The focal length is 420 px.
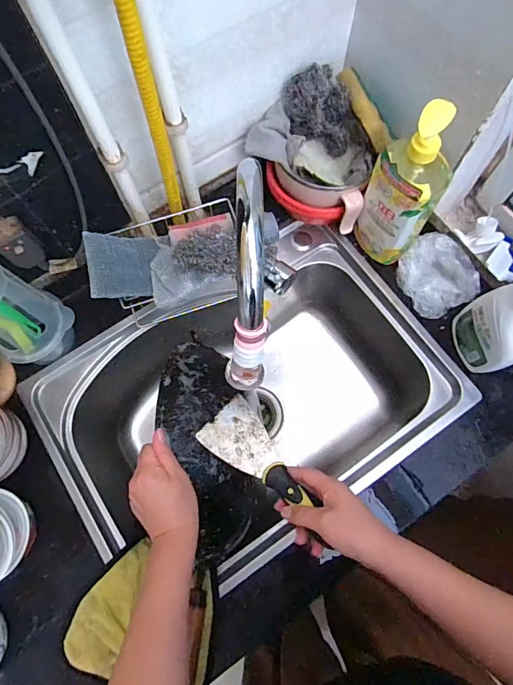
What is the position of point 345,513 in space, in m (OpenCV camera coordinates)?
(0.088, 0.169, 0.410)

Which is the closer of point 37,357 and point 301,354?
point 37,357

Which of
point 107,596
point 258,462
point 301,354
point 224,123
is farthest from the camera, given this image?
point 301,354

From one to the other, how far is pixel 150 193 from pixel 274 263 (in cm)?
21.9

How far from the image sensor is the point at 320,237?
0.718 meters

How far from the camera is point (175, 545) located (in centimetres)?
41.6

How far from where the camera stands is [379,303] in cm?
68.0

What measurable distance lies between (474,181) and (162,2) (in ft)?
1.762

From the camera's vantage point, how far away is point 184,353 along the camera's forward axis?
58.9 cm

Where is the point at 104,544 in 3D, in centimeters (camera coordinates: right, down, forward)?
(-20.8, 27.7, 57.0)

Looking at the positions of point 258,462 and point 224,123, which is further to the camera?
point 224,123

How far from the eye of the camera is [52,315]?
60.4 cm

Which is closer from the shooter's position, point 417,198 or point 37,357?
point 417,198

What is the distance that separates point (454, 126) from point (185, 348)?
0.470m

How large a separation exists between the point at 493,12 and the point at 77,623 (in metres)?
0.864

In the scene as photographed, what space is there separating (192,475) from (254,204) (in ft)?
1.028

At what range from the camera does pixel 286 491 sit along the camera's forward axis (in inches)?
18.31

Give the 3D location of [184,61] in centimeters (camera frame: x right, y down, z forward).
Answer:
(-8.5, -33.2, 49.0)

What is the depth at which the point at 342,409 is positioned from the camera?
2.650 ft

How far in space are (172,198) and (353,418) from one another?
50.8cm

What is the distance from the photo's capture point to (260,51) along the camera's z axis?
54.3cm

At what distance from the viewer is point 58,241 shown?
591 mm

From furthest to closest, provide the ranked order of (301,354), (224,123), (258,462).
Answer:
(301,354), (224,123), (258,462)
